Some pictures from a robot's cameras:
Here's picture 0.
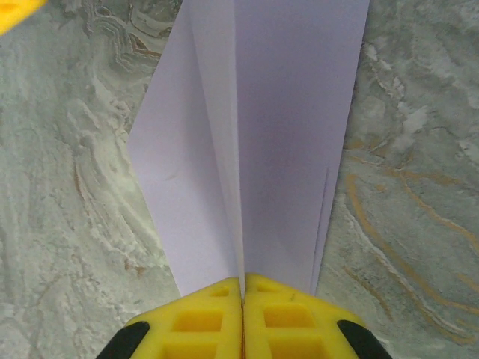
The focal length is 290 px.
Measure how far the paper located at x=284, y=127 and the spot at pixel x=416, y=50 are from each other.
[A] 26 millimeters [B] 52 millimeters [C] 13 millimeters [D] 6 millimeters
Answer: [B]
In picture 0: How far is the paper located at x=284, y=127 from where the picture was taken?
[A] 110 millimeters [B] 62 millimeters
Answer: [A]
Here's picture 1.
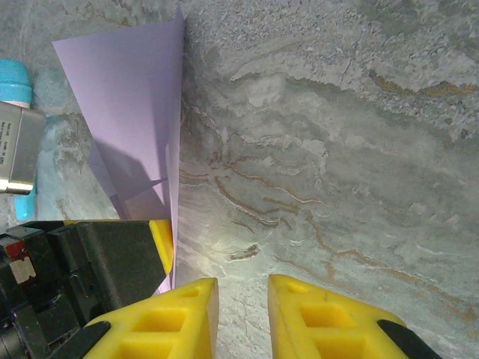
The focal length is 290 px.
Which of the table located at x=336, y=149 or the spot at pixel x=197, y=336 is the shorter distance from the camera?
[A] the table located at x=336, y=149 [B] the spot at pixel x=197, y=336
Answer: [B]
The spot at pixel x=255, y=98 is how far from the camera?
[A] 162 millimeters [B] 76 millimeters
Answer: [A]
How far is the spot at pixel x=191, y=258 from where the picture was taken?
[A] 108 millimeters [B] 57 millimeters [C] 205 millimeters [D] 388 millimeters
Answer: [C]
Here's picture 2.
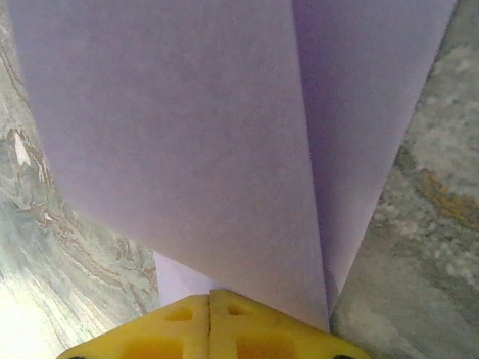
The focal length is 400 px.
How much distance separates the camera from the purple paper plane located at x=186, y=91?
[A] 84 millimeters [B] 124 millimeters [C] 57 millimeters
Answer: [A]
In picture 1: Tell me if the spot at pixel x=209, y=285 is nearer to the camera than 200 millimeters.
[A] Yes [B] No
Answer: [A]
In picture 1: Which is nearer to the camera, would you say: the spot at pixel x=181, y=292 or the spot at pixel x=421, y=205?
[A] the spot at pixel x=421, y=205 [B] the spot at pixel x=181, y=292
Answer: [B]
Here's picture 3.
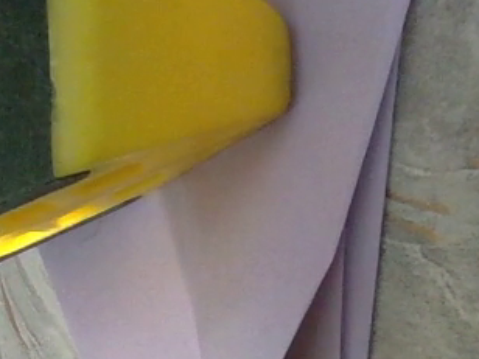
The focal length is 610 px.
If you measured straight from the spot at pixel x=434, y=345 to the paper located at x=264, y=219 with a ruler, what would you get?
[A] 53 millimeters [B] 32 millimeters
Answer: [B]
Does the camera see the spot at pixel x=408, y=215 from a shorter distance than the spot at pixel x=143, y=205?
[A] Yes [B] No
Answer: [A]
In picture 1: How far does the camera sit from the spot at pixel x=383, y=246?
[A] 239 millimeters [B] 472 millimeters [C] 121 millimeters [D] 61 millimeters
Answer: [C]
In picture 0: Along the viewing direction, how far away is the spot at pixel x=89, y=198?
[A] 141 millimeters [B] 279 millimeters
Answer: [A]
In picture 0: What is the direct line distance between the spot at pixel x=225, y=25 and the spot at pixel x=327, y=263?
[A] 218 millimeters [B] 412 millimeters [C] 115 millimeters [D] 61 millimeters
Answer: [C]
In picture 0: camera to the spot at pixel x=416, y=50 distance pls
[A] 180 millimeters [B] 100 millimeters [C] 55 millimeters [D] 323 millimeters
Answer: [B]
